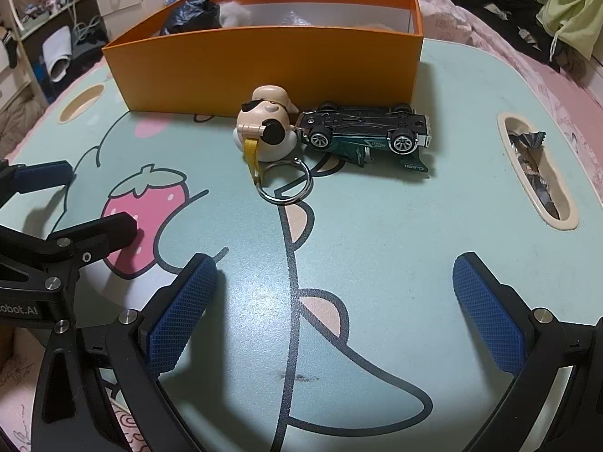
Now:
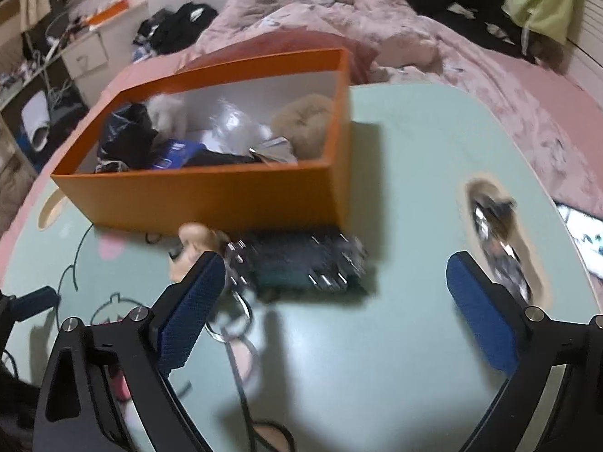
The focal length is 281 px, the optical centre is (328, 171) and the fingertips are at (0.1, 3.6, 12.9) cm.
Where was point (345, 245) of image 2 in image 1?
[418, 117]
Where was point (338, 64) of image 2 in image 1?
[409, 3]
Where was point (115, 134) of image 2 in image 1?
[185, 19]
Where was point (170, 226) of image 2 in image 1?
[229, 103]
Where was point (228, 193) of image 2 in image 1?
[309, 58]
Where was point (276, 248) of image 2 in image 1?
[350, 113]
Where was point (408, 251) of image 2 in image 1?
[459, 151]
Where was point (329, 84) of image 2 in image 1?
[397, 18]
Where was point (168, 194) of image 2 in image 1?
[247, 57]
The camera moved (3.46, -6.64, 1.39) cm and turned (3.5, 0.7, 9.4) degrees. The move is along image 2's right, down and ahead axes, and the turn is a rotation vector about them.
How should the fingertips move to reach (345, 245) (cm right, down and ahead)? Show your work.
Same point in image 1: (418, 117)
Lens distortion: small
Corrected for the turn = (418, 117) rotated by (-3.5, -0.7, -9.4) degrees = (405, 121)
Parallax in y = 121 - 245 = -124 px
Pixels from centre = 121 - 171 = -50 px
Depth = (focal length × move down - pixels from centre × move ahead) / parallax = (281 × (-6.64) - (-50) × 1.39) / (-124) = (-1865.84 - (-69.5)) / (-124) = -1796.34 / (-124) = 14.5 cm
Right of the camera = (x - centre x) × depth / focal length = (345 - 328) × 14.5 / 281 = 0.9 cm
Down from the camera = (y - centre y) × depth / focal length = (245 - 171) × 14.5 / 281 = 3.8 cm
Offset = (right, down, depth) - fingertips = (0.9, 3.8, 14.5) - (0.1, 3.6, 12.9) = (0.8, 0.2, 1.6) cm
Between the fingers? maybe
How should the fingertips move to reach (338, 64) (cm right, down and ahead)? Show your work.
Same point in image 1: (409, 3)
Lens distortion: too large to triangulate
Depth by eye ≈ 22.3 cm
Right of the camera ≈ 0.8 cm
Down from the camera ≈ -9.0 cm
Offset = (right, down, depth) - fingertips = (0.8, -9.0, 22.3) - (0.1, 3.6, 12.9) = (0.7, -12.6, 9.4) cm
Between the fingers? no
